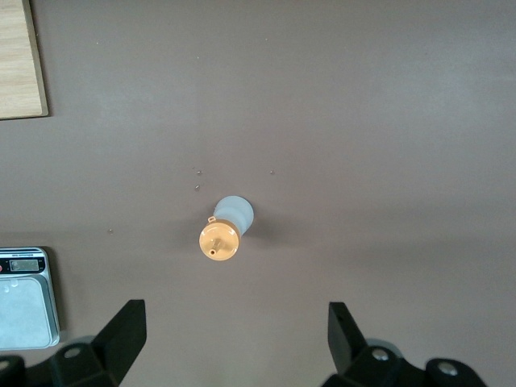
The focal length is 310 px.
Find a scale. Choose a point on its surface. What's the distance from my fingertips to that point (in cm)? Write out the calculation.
Where the fingertips would meet: at (239, 308), depth ≈ 16.4 cm
Scale: at (29, 324), depth ≈ 59.0 cm
Forward = object depth - fingertip depth = 59.0 - 16.4 = 42.6 cm
Right of the fingertips ≈ -42.9 cm
Down from the fingertips ≈ 18.8 cm
Total distance = sqrt(forward^2 + right^2 + down^2) = sqrt(42.6^2 + (-42.9)^2 + 18.8^2) = 63.3 cm
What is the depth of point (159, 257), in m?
0.592
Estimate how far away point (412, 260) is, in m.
0.565
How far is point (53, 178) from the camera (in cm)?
57.7
